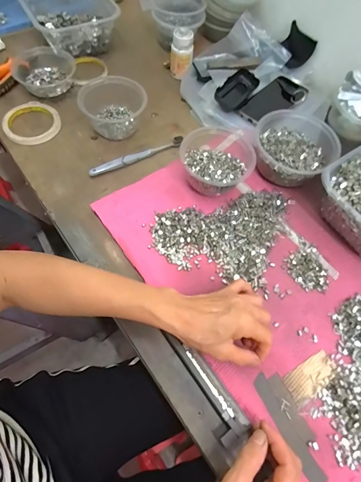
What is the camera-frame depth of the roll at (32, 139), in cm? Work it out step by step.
Edges: (1, 123), (61, 123)
Real size across the line of sight ≈ 11.0 cm
Apparent size = 61 − 1 = 60 px
Focal length ≈ 290 px
Depth = focal length × real size / apparent size = 290 × 11.0 / 60 = 53.2 cm
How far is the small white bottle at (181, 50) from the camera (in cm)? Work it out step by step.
Edges: (183, 26), (179, 80)
Real size across the line of sight ≈ 10.9 cm
Apparent size = √((183 − 179)² + (80 − 26)²) = 54 px
Depth = focal length × real size / apparent size = 290 × 10.9 / 54 = 58.5 cm
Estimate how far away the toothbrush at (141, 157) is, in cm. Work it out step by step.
Edges: (88, 174), (182, 140)
Real size across the line of sight ≈ 17.7 cm
Apparent size = √((182 − 88)² + (174 − 140)²) = 100 px
Depth = focal length × real size / apparent size = 290 × 17.7 / 100 = 51.3 cm
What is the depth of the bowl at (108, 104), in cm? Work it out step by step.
Edges: (76, 102), (147, 102)
Real size across the line of sight ≈ 12.9 cm
Apparent size = 147 − 76 = 71 px
Depth = focal length × real size / apparent size = 290 × 12.9 / 71 = 52.7 cm
